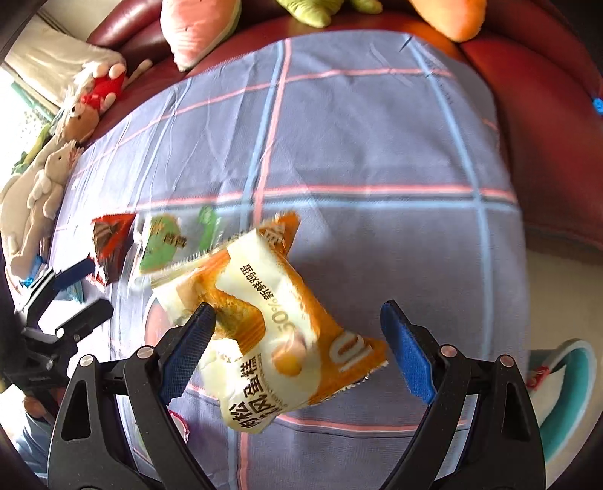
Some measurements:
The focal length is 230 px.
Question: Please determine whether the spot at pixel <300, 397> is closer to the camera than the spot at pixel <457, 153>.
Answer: yes

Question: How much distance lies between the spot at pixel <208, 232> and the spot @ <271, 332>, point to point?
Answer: 0.119m

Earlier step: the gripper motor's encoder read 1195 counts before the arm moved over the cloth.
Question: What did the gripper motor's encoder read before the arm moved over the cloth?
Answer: It read 1195 counts.

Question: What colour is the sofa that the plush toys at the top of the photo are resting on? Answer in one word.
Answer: Red

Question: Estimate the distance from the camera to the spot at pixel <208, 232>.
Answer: 0.182m

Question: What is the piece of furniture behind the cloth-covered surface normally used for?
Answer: It is a sofa, which is normally used for sitting on.

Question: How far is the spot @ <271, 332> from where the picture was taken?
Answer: 0.092m

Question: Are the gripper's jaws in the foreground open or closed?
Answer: The gripper's jaws are open.

